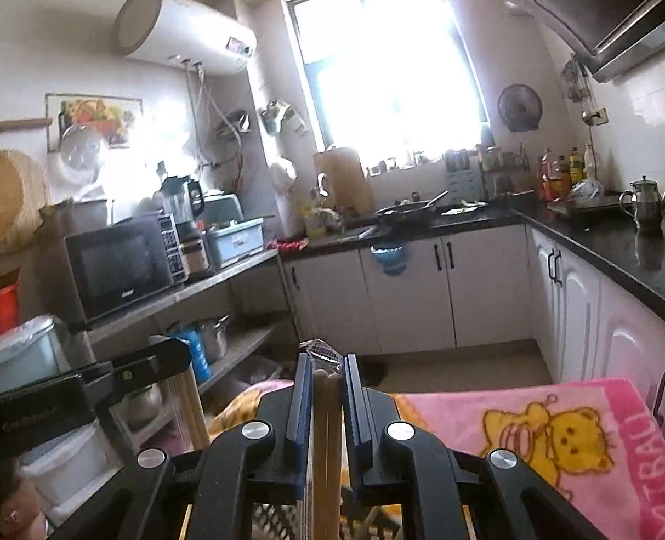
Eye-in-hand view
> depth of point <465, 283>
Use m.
Around 1.5m
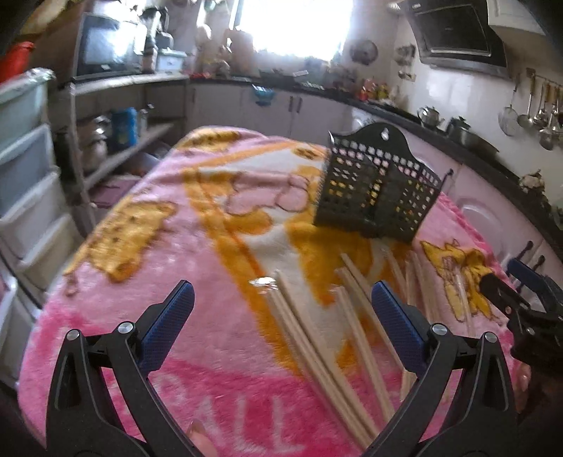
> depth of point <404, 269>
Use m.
Around 0.3m
